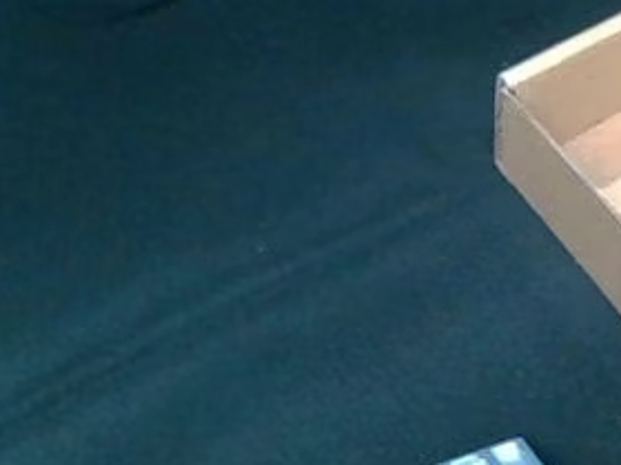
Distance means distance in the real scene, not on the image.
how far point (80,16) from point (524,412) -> 22.0 cm
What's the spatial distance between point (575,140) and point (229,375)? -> 13.2 cm
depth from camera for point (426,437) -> 23.3 cm
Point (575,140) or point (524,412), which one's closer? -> point (524,412)
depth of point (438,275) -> 26.0 cm
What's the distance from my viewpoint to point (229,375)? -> 25.2 cm
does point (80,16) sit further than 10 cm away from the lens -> yep
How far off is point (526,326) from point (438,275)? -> 3.1 cm
